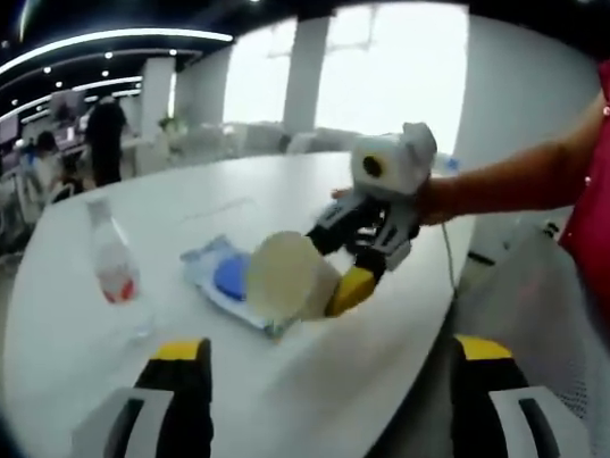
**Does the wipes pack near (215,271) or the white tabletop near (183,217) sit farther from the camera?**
the white tabletop

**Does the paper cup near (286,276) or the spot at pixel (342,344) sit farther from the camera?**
the spot at pixel (342,344)

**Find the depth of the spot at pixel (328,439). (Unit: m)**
0.155 m

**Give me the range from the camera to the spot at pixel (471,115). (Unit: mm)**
1710 mm

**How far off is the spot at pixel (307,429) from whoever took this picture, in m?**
0.165 m

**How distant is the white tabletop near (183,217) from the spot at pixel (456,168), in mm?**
1620 mm

